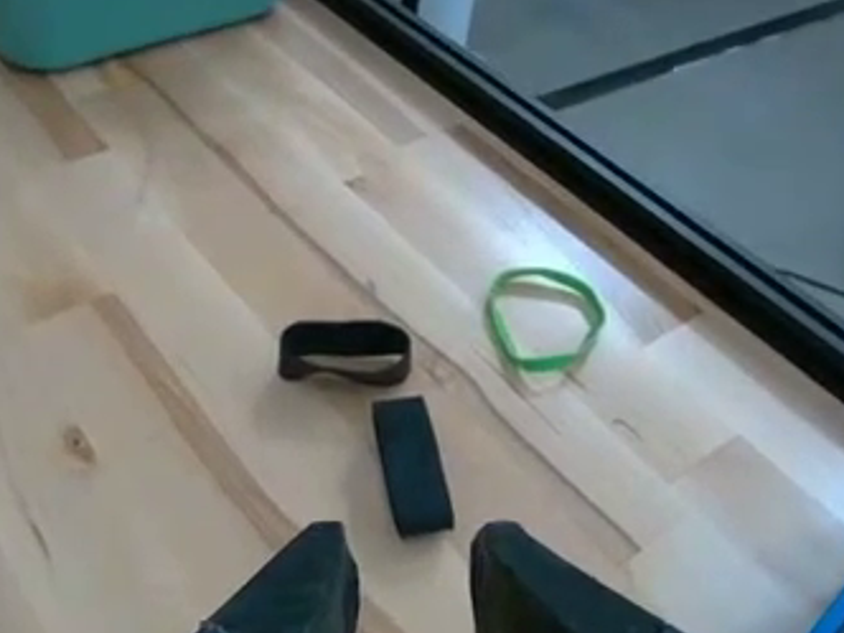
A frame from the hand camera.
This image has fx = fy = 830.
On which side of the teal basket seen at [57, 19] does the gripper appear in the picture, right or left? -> Right.
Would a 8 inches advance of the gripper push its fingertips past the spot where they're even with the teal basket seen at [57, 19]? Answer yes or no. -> No.
